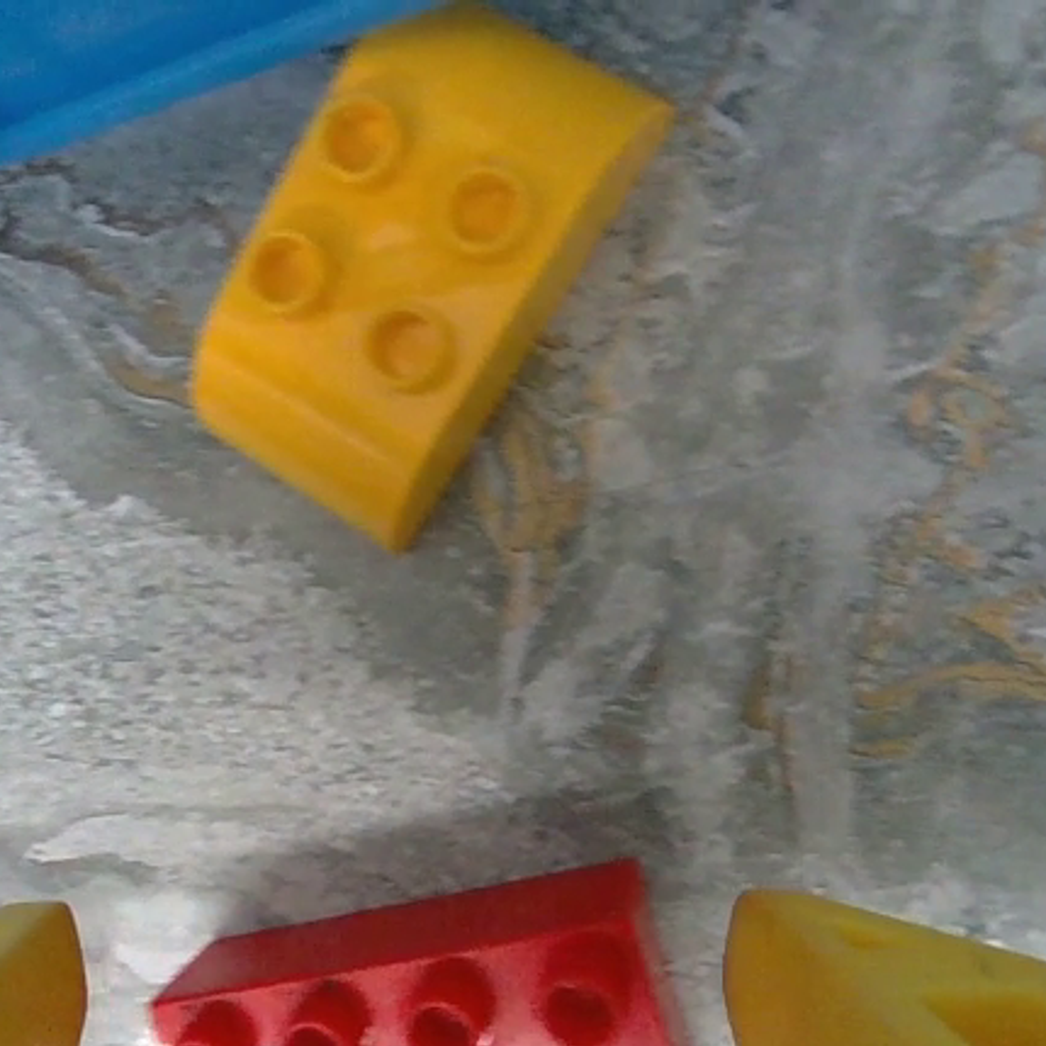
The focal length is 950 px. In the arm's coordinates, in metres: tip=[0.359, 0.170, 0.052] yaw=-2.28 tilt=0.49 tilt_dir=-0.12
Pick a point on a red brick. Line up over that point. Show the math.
Red brick: pixel (426, 1010)
Spot straight below the gripper: (480, 837)
Error right in the picture ≈ -0.003 m
Error up in the picture ≈ -0.016 m
Picture right, in the arm's axes = (cos(yaw), sin(yaw)) = (cos(-2.28), sin(-2.28)) = (-0.651, -0.759)
Picture up, in the arm's axes = (-sin(yaw), cos(yaw)) = (0.759, -0.651)
Move = error right × picture right + error up × picture up = -0.003 × (-0.651, -0.759) + (-0.016) × (0.759, -0.651) = (-0.010, 0.013) m
Goal = tip + move = (0.359, 0.170) + (-0.010, 0.013) = (0.349, 0.183) m
Distance to move = √((-0.010)² + 0.013²) = 0.016 m
Lined up before moving (within 0.02 m)? 0.016 < 0.02, so yes
